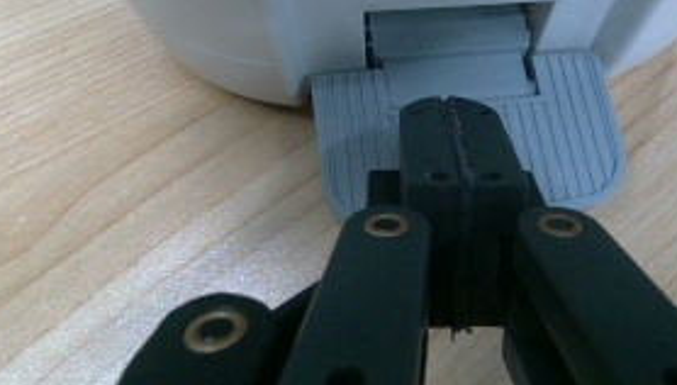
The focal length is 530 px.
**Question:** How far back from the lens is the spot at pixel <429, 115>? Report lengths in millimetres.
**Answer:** I'd say 96 mm.

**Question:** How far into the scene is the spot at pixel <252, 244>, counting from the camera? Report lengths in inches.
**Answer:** Roughly 4.8 in from the viewpoint.

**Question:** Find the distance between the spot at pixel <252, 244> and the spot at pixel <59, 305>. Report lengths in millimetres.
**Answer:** Straight line: 40 mm.

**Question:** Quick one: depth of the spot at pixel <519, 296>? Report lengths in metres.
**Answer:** Somewhere near 0.077 m.

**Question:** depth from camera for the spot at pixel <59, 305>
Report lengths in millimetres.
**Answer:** Roughly 120 mm from the viewpoint.

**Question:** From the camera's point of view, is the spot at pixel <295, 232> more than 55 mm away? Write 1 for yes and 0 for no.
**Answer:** 1

